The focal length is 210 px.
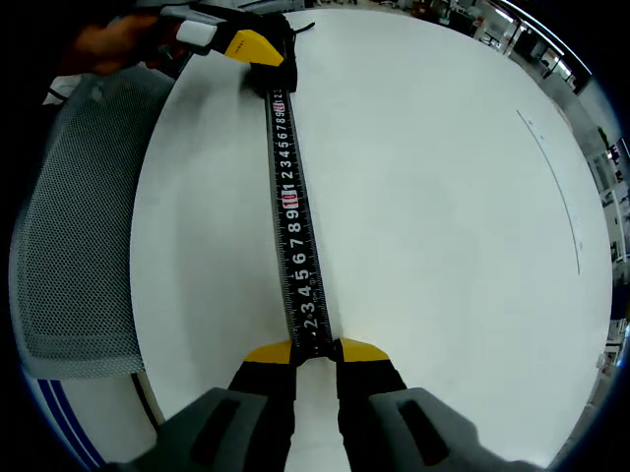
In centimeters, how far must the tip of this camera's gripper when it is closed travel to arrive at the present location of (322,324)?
1.9

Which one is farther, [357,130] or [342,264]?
[357,130]

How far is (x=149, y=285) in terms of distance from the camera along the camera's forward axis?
136mm

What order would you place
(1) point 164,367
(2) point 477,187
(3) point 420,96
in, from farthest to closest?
(3) point 420,96, (2) point 477,187, (1) point 164,367

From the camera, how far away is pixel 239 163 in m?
0.155

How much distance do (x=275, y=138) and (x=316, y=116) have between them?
5.1 cm

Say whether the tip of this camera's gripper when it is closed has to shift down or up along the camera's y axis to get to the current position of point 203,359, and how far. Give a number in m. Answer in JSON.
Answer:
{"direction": "down", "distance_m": 0.026}

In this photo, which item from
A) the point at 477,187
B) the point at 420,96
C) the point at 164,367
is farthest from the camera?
the point at 420,96

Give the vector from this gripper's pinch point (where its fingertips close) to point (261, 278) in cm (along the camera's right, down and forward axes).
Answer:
(-4.1, -3.8, 0.9)

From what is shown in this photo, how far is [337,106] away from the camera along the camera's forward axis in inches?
6.46

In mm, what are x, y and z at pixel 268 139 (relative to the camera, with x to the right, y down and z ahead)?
(-38, -82, 145)

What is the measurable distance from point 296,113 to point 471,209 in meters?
0.176

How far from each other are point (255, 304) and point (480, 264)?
0.174m

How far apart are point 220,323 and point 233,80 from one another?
10.71 inches

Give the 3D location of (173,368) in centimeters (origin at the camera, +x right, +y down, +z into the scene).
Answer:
(-12.1, 10.5, 12.0)

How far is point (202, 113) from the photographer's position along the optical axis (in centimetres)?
17.5

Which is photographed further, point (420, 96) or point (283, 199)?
point (420, 96)

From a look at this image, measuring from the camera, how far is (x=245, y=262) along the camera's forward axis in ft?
0.450

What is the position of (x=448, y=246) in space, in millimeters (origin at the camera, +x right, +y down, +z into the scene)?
(98, 2, 133)

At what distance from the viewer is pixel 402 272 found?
131 mm

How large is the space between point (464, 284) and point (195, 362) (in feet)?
0.705

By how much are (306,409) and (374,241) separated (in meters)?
0.130

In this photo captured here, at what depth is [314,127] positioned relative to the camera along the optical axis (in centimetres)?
15.9

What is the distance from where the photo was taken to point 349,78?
0.574 feet

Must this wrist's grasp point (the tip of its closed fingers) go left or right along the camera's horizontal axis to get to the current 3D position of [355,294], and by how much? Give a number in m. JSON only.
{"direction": "right", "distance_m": 0.021}

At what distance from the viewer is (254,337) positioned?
12.6 cm
